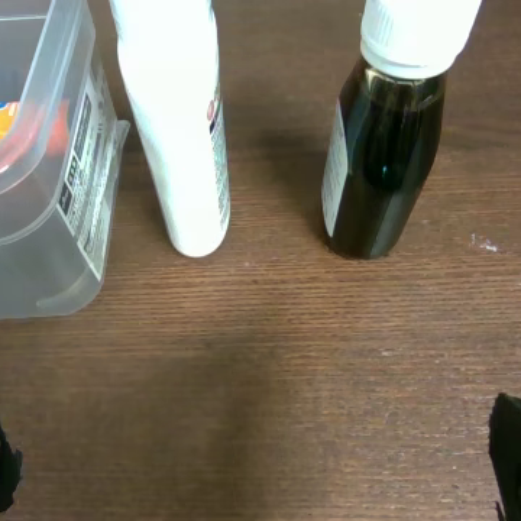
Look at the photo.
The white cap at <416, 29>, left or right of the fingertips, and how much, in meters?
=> 0.051 meters to the right
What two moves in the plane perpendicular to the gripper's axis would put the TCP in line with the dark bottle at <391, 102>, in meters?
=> 0.050 meters to the right; 0.055 meters up
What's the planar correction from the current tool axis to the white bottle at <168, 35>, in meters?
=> 0.016 meters to the left; 0.074 meters up
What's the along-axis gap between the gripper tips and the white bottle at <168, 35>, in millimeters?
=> 70 millimeters
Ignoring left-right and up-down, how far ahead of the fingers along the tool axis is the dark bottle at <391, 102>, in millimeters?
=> 81 millimeters
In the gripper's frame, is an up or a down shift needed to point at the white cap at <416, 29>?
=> up
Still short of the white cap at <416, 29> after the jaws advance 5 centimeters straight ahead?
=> yes
